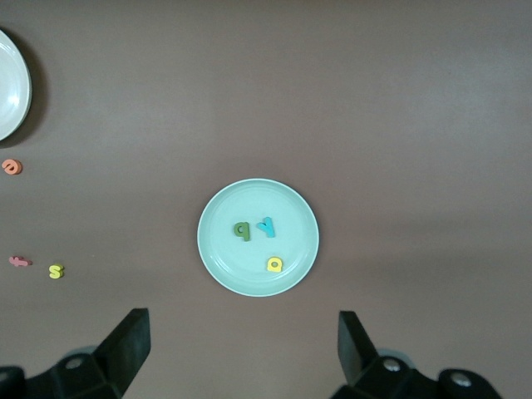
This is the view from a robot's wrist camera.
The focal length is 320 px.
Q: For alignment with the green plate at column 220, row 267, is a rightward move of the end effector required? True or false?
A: false
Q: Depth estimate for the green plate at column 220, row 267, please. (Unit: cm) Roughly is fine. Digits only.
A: 55
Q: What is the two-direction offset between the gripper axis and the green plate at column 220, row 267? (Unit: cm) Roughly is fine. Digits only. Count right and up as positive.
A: -7, -10
